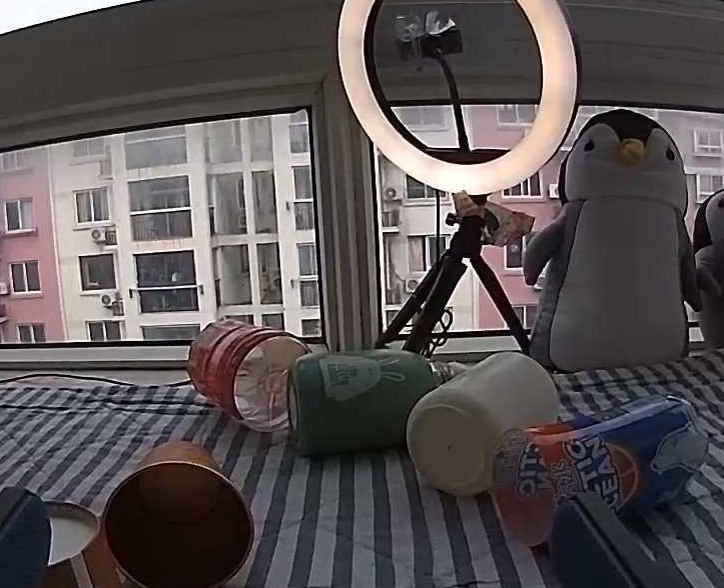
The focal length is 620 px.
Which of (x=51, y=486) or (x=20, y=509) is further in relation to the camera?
(x=51, y=486)

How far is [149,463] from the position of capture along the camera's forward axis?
11.19 inches

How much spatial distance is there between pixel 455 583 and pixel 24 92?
0.74m

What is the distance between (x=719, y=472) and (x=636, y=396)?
162 millimetres

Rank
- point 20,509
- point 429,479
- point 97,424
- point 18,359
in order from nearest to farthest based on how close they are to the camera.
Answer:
1. point 20,509
2. point 429,479
3. point 97,424
4. point 18,359

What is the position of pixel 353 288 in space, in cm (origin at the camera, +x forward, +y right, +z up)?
(72.7, -0.9, 0.6)

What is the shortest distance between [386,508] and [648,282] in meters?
0.40

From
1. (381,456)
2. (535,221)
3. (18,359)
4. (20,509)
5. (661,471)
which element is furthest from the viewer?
(18,359)

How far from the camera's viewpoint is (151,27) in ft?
2.19

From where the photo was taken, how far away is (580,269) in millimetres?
639

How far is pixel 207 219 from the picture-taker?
30.28 inches

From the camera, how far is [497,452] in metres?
0.35

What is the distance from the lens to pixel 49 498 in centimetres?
37.2

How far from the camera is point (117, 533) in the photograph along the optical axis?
28.1 centimetres

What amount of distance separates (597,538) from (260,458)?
1.278ft

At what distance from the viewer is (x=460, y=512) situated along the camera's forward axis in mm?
360

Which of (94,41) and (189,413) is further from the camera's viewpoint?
(94,41)

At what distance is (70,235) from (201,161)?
214 mm

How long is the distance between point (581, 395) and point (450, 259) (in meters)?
0.19

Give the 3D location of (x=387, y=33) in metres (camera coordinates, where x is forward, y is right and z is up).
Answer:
(0.622, 0.031, 0.279)

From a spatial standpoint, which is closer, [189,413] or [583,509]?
[583,509]

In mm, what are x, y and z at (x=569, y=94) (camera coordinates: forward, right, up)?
(484, 177, 168)

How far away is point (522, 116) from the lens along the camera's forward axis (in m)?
0.65
